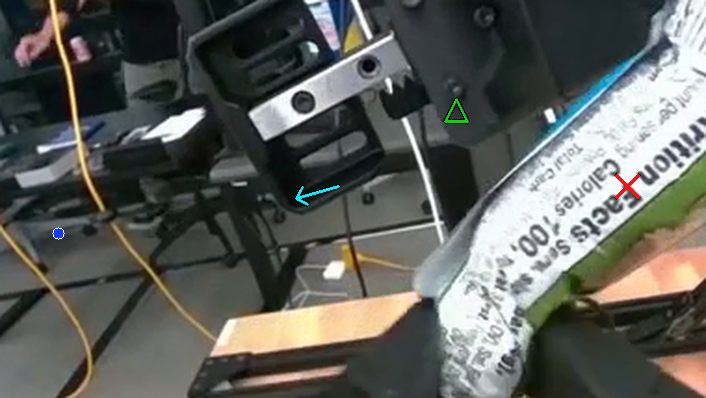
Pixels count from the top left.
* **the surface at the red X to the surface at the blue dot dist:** 403.9 centimetres.
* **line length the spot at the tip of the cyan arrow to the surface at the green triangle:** 5.7 centimetres.
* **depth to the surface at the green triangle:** 15.3 centimetres.
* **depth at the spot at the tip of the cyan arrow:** 18.3 centimetres.
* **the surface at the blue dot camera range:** 372.8 centimetres.
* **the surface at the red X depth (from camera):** 9.1 centimetres.
